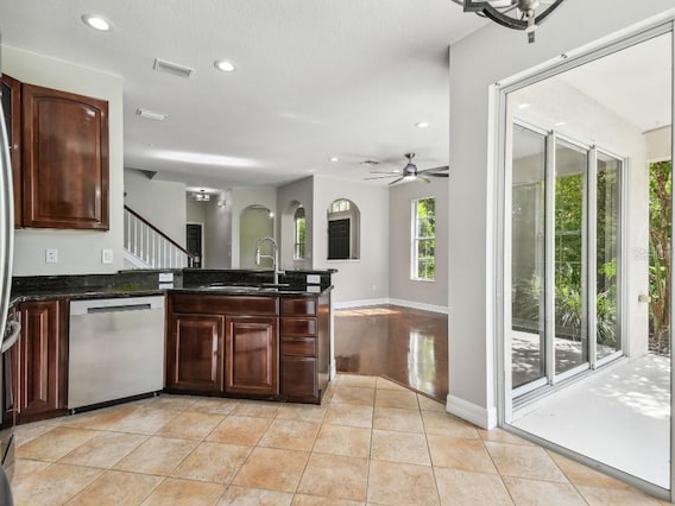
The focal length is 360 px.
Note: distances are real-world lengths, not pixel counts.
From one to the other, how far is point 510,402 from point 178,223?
23.4ft

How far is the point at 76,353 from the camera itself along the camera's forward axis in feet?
8.27

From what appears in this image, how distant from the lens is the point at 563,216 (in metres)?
3.03

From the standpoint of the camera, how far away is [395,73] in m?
3.14

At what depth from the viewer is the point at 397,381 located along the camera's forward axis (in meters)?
3.42

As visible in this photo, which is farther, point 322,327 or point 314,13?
point 322,327

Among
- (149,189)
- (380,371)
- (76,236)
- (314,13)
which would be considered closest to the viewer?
(314,13)

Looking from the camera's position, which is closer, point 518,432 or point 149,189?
point 518,432

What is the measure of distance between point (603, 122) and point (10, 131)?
4.29 meters

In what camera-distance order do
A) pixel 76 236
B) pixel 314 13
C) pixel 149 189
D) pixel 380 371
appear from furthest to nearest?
pixel 149 189 → pixel 380 371 → pixel 76 236 → pixel 314 13

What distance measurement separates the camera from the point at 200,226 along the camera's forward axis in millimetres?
11092

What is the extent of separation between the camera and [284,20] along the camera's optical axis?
2393 mm

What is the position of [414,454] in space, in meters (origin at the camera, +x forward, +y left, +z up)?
(2.16, -0.45, -1.20)

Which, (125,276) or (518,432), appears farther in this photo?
(125,276)

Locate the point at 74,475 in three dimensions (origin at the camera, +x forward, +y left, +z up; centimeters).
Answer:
(186, 141, -119)

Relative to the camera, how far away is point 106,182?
2.92 m

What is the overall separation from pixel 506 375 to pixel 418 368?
1370mm

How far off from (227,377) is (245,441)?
72 cm

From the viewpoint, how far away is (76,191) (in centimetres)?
276

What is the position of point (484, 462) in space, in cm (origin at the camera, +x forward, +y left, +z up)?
(210, -84, -120)

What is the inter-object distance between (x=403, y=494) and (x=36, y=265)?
3050 mm

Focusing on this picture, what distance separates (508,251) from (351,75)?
6.52 ft

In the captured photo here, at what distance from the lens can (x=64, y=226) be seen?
8.91ft
